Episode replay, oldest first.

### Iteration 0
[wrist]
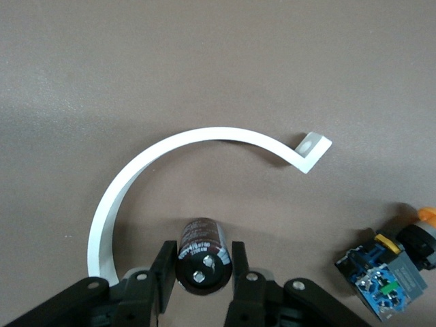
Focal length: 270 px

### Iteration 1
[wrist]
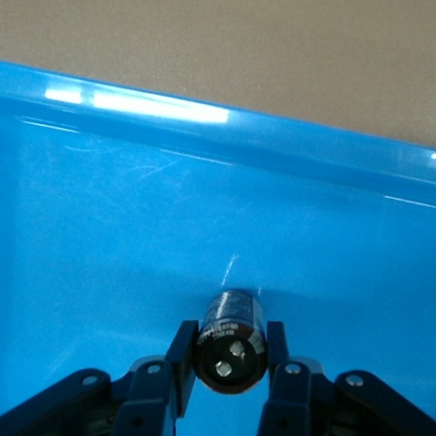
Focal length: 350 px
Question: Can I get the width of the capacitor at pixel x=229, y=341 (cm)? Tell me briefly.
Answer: I'd put it at 3 cm.

